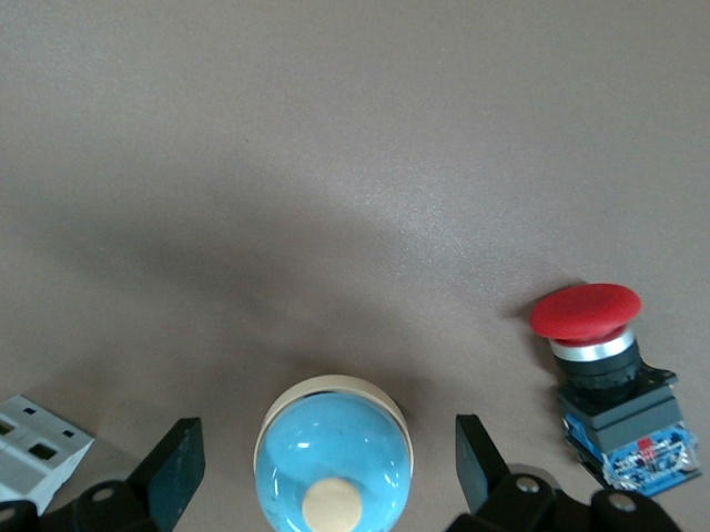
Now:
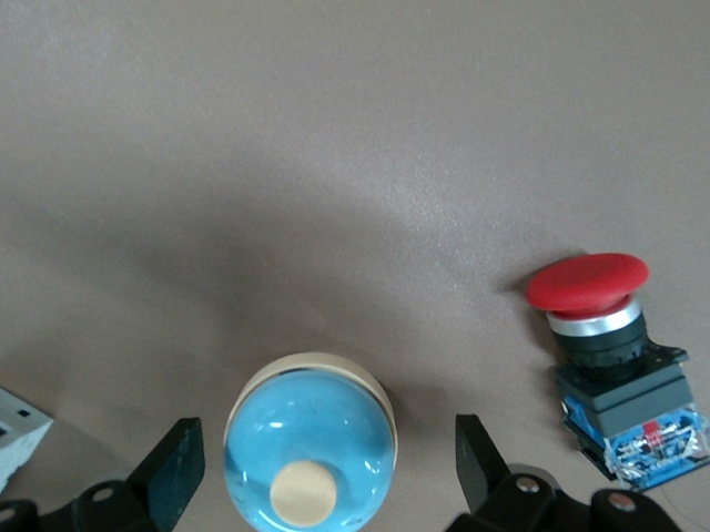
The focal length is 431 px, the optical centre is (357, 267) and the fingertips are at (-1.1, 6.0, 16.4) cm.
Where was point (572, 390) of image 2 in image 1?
[573, 409]
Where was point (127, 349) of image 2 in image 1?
[160, 370]
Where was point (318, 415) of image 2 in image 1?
[342, 435]
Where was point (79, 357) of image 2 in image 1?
[117, 380]
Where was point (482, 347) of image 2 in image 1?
[489, 368]
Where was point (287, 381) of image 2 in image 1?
[312, 404]
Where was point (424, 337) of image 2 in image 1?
[435, 359]
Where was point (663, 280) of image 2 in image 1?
[656, 306]
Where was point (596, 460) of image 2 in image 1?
[595, 473]
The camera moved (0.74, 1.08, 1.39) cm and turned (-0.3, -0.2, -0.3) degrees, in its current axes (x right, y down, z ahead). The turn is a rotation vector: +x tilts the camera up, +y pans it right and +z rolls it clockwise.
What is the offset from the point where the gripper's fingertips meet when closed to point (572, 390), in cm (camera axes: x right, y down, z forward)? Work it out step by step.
In image 1: (573, 409)
Lens distortion: small
Without the rotation = (573, 409) rotated by (0.3, 0.2, 0.3) degrees = (574, 408)
Shift in y = 408 - 390 = 18 px
Pixels from centre = 408 - 267 = 141 px
Depth = (focal length * move down - pixels from centre * move ahead) / shift = (431 * 1.08 - 141 * 1.39) / 18 = (465.48 - 195.99) / 18 = 269.49 / 18 = 15.0 cm
Right of the camera = (x - centre x) * depth / focal length = (572 - 357) * 15.0 / 431 = 7.5 cm
Down from the camera = (y - centre y) * depth / focal length = (390 - 267) * 15.0 / 431 = 4.3 cm
From the fingertips = (right, down, depth) - fingertips = (7.5, 4.3, 15.0) - (-1.1, 6.0, 16.4) = (8.6, -1.7, -1.4) cm
Would closing now pinch that exact spot? no
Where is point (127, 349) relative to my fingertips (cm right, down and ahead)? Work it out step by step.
In image 1: (160, 370)
Lens distortion: small
Without the rotation = (160, 370) rotated by (0.3, 0.2, 0.3) degrees = (162, 366)
Shift in x = 162 - 127 = 35 px
Pixels from centre = 162 - 357 = -195 px
Depth = (focal length * move right - pixels from centre * move ahead) / shift = (431 * 0.74 - (-195) * 1.39) / 35 = (318.94 - (-271.05)) / 35 = 589.99 / 35 = 16.9 cm
Right of the camera = (x - centre x) * depth / focal length = (127 - 357) * 16.9 / 431 = -9.0 cm
Down from the camera = (y - centre y) * depth / focal length = (349 - 267) * 16.9 / 431 = 3.2 cm
From the fingertips = (right, down, depth) - fingertips = (-9.0, 3.2, 16.9) - (-1.1, 6.0, 16.4) = (-7.9, -2.8, 0.5) cm
Would closing now pinch that exact spot? no
